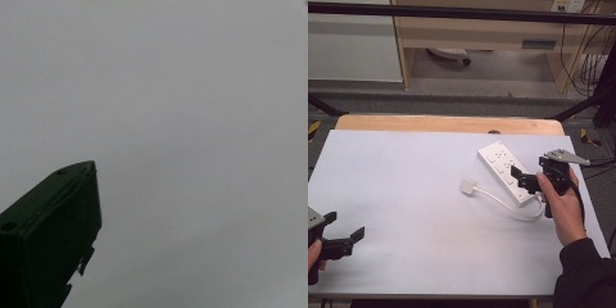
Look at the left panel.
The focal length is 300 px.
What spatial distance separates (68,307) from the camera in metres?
0.146

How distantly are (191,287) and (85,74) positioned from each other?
0.637ft

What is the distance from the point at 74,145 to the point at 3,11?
0.213 meters

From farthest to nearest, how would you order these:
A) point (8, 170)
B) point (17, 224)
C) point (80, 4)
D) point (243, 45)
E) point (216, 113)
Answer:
point (80, 4), point (243, 45), point (216, 113), point (8, 170), point (17, 224)

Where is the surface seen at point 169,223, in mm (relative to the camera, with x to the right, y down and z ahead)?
(9, 40, 172)

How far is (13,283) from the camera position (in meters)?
0.066

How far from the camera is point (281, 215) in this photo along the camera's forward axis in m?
0.174

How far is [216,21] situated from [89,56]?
0.156m

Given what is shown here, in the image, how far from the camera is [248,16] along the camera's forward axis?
356mm

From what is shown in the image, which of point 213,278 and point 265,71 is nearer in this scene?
point 213,278

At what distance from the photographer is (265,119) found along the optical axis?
0.231 m

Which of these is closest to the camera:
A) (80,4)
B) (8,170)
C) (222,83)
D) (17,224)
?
(17,224)

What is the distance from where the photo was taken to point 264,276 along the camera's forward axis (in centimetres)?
15.0

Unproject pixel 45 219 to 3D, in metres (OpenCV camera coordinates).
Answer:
(-0.023, 0.014, 0.071)

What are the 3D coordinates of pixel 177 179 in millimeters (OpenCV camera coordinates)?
(16, 16, 193)

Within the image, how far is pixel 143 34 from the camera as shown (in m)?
0.317

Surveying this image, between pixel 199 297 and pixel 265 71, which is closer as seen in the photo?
pixel 199 297

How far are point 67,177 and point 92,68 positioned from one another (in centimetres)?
20.6

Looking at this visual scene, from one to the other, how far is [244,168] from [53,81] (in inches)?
6.62

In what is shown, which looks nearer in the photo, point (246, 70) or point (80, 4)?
point (246, 70)

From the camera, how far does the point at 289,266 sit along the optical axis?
0.501ft

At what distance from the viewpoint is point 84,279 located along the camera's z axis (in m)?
0.153

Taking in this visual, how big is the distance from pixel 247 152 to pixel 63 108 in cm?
14.0
